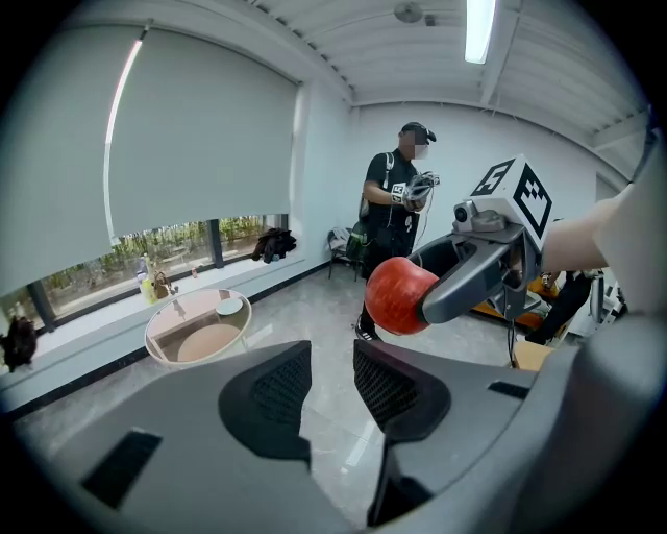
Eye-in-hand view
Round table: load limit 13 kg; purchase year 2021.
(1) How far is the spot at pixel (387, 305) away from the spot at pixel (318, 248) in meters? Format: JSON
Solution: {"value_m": 2.42}
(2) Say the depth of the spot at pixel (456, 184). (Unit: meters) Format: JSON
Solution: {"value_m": 1.79}
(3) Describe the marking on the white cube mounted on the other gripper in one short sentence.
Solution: It has black-and-white square fiducial marker patterns on its faces.
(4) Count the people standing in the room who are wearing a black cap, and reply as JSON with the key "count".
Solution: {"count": 1}
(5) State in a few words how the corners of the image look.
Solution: Dark, with fisheye vignetting
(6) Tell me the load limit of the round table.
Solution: 13 kg
